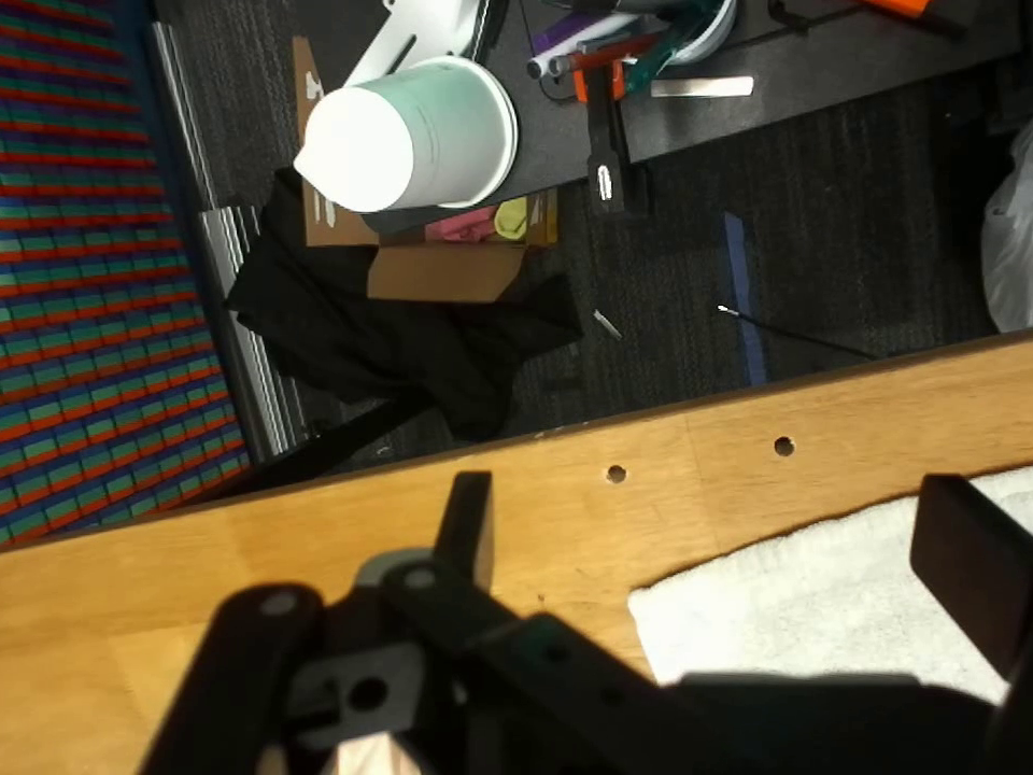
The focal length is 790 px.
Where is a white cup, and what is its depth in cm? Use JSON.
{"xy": [409, 146], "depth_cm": 39.0}
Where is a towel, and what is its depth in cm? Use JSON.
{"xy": [806, 606], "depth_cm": 37.8}
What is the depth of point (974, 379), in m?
0.336
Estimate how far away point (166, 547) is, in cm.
47.4
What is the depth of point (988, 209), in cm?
97.0
